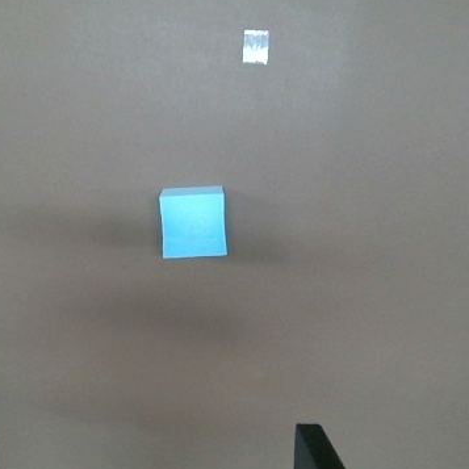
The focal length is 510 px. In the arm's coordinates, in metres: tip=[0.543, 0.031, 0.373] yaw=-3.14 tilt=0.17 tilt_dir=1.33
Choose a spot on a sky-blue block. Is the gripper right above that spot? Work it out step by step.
Sky-blue block: pixel (191, 209)
Where the gripper would land: (181, 219)
Offset right in the image ≈ 0.009 m
Offset up in the image ≈ 0.009 m
Image right, in the arm's axes = (cos(yaw), sin(yaw)) = (cos(-3.14), sin(-3.14)) = (-1.000, -0.002)
Image up, in the arm's axes = (-sin(yaw), cos(yaw)) = (0.002, -1.000)
Move = offset right * image right + offset up * image up = 0.009 * (-1.000, -0.002) + 0.009 * (0.002, -1.000) = (-0.009, -0.009) m
New position = tip + move = (0.543, 0.031) + (-0.009, -0.009) = (0.534, 0.022) m
Distance to move = sqrt((-0.009)^2 + (-0.009)^2) = 0.013 m
Lined up (within 0.02 m)? 0.013 < 0.02, so yes
